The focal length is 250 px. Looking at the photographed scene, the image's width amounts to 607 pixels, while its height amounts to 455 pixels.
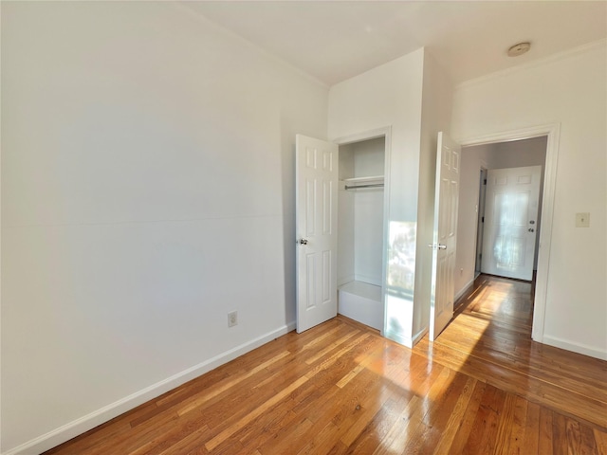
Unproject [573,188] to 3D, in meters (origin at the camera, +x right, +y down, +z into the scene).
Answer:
(2.36, -0.34, 2.21)

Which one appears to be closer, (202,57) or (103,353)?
(103,353)

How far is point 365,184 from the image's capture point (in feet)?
10.8

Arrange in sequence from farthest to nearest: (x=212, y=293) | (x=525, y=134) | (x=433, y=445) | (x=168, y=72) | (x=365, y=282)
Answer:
(x=365, y=282), (x=525, y=134), (x=212, y=293), (x=168, y=72), (x=433, y=445)

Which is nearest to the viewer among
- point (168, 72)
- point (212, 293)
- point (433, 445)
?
point (433, 445)

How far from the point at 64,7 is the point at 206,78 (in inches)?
30.5

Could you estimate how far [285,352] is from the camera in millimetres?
2301

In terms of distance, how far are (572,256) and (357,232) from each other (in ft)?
6.88

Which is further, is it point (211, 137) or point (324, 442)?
point (211, 137)

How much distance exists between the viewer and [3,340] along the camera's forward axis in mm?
1253

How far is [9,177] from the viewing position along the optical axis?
123 centimetres

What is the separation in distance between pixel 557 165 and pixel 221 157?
2.94 meters

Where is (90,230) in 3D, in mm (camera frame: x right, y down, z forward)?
(-1229, 19, 1460)

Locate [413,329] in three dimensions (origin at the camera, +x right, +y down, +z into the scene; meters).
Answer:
(1.03, 0.96, 2.38)

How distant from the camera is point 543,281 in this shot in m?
2.38

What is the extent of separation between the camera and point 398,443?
142 cm

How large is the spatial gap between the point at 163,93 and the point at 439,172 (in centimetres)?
226

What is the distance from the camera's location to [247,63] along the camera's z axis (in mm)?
2115

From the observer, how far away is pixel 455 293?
356cm

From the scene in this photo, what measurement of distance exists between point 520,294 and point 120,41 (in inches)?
206

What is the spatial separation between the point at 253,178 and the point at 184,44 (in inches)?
41.1

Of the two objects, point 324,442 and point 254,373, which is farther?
point 254,373

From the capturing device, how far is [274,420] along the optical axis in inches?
62.5
